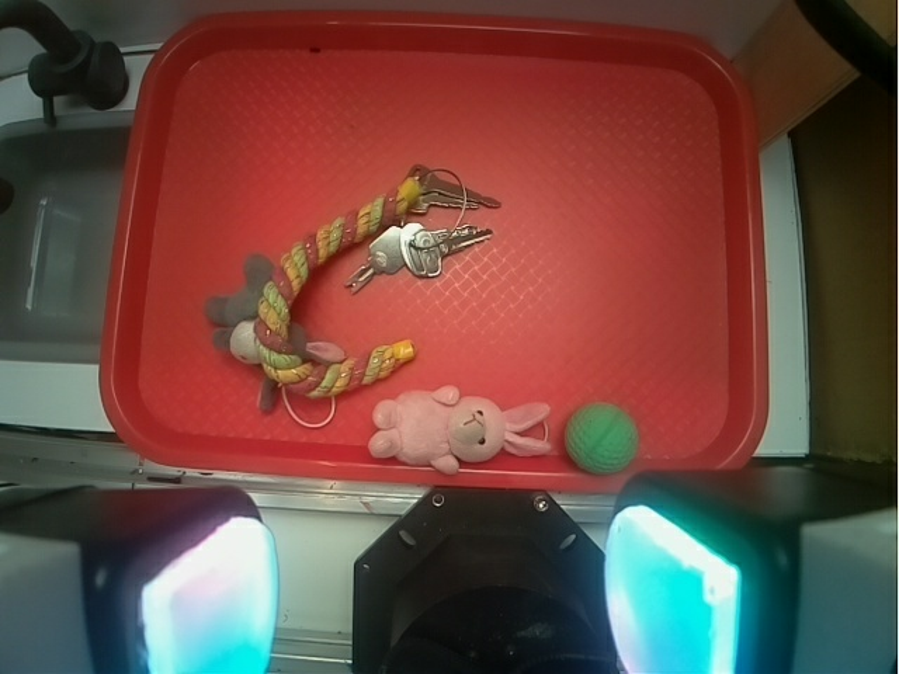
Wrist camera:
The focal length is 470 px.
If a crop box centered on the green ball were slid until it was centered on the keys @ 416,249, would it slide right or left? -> left
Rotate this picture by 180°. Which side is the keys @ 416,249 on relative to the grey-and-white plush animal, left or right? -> left
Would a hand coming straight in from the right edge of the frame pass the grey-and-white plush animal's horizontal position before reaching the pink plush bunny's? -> no
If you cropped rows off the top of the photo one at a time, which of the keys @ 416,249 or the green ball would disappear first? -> the keys
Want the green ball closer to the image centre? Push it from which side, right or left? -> right
